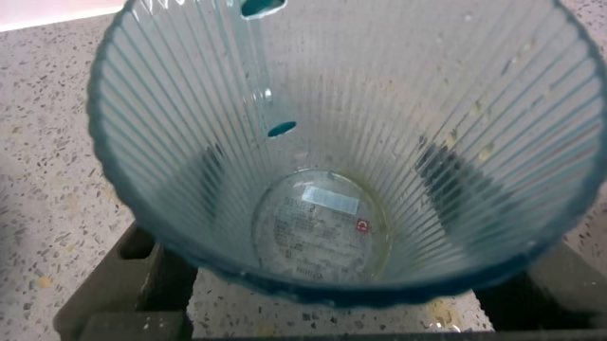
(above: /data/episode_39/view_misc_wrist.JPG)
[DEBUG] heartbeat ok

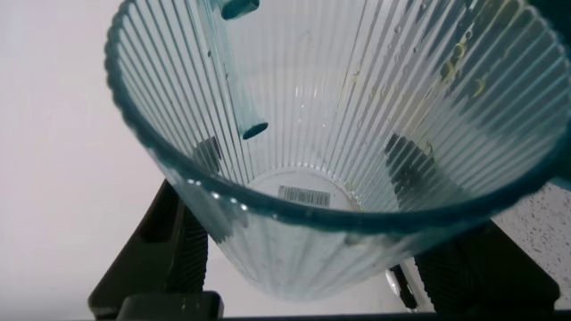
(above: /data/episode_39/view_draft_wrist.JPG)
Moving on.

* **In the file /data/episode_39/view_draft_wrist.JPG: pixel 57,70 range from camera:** 0.332 m
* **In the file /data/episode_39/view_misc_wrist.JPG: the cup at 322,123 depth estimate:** 0.140 m
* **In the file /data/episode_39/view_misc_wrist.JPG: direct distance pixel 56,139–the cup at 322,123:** 0.154 m
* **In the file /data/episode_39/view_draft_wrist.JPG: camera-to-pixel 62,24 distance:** 0.312 m
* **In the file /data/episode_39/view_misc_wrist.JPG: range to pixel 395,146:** 0.128 m
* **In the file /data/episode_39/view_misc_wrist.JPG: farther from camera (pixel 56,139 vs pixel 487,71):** pixel 56,139
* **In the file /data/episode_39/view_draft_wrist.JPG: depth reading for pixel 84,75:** 0.335 m
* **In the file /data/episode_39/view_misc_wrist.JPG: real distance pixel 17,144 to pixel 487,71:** 0.233 m
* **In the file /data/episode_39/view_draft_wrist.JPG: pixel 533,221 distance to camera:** 0.273 m
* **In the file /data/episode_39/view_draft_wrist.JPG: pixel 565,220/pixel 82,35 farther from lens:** pixel 82,35
